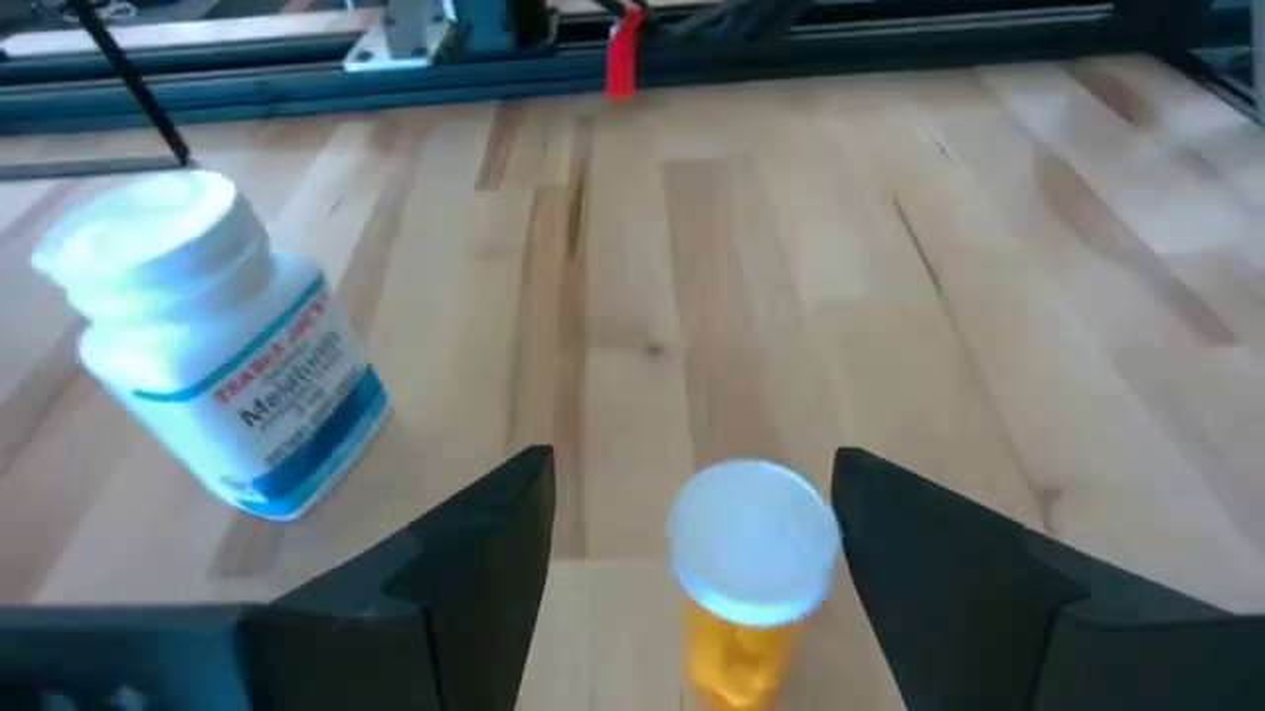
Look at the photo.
### Quick check: width of the white cap @ (748,575)?
A) 0.6 centimeters
B) 1.2 centimeters
C) 2.5 centimeters
C)

### Who's closer to the camera, the white labelled bottle @ (208,336) or the white cap @ (748,575)?
A) the white cap
B) the white labelled bottle
A)

